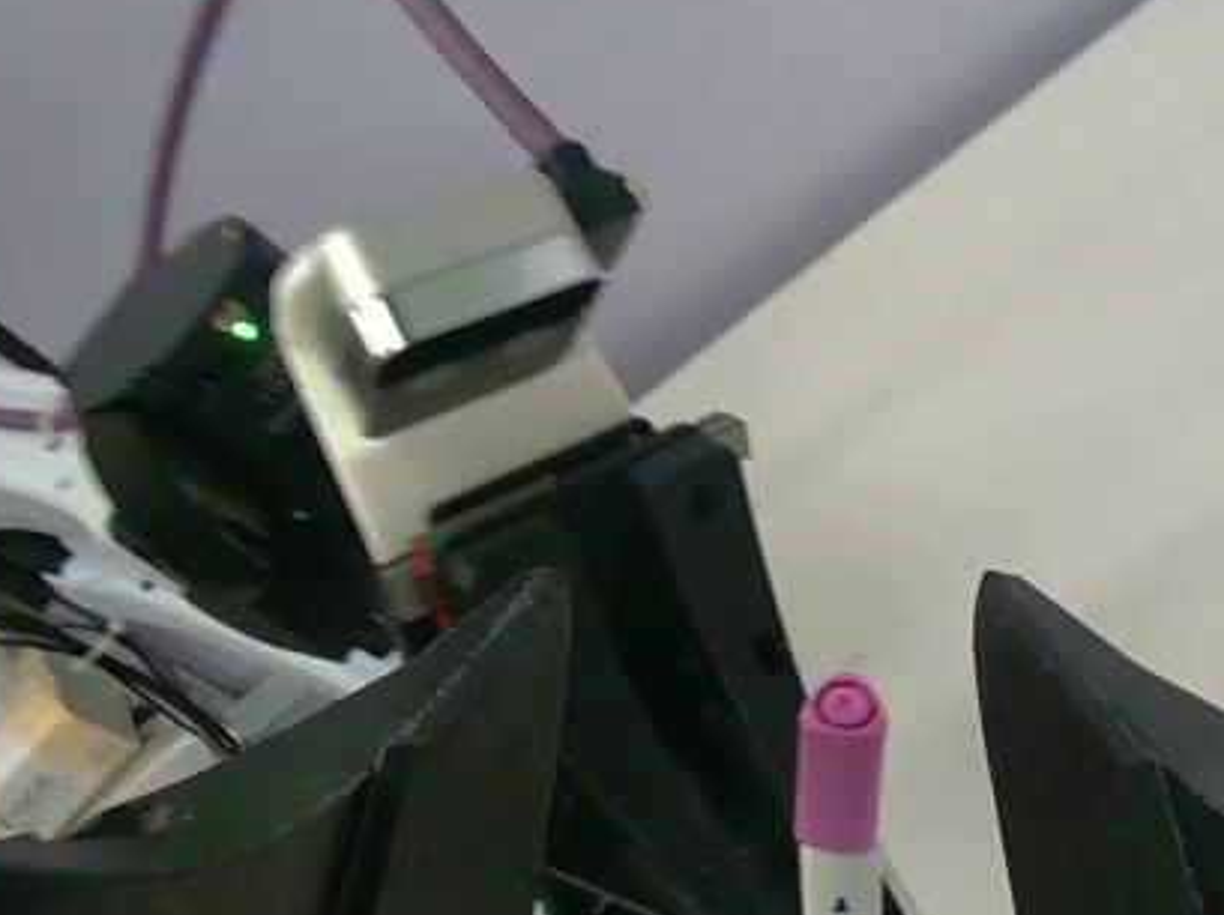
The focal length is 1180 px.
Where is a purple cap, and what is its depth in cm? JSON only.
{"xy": [842, 722], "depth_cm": 17.0}
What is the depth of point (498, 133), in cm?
69.6
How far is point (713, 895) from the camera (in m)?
0.207
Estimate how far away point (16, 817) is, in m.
0.800
